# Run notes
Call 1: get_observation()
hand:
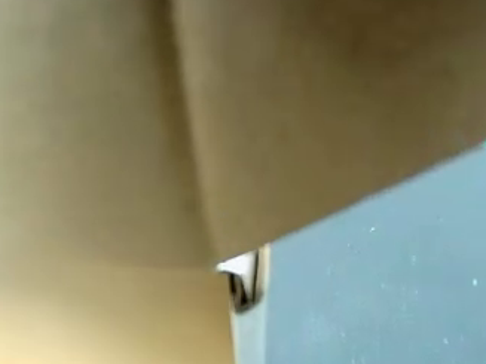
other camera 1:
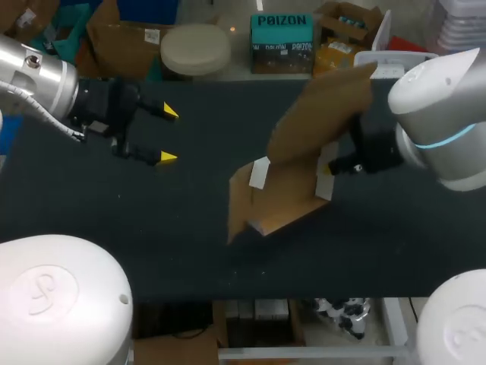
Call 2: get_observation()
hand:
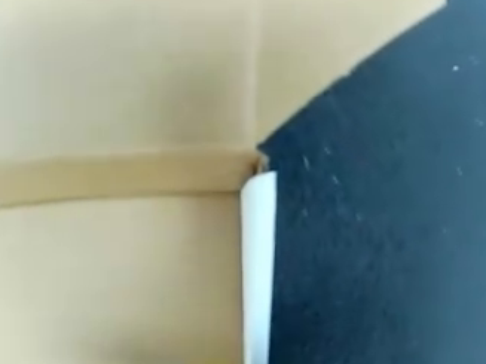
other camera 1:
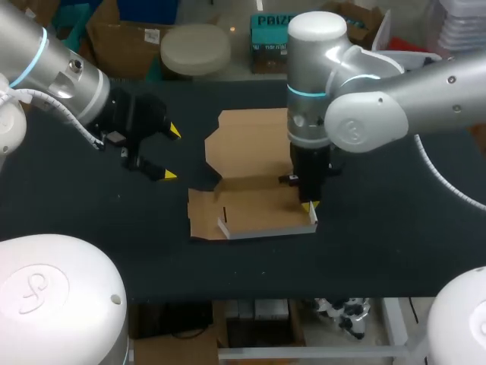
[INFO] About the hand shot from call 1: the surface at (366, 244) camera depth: 29.9 cm
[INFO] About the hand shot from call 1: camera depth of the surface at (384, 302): 23.6 cm
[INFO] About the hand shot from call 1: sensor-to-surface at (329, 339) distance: 22.4 cm
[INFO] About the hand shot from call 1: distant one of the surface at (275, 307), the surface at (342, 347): The surface at (275, 307)
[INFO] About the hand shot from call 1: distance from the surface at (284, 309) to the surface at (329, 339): 5.3 cm
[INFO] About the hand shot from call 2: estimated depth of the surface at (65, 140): 8.9 cm
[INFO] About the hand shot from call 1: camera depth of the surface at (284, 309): 26.3 cm
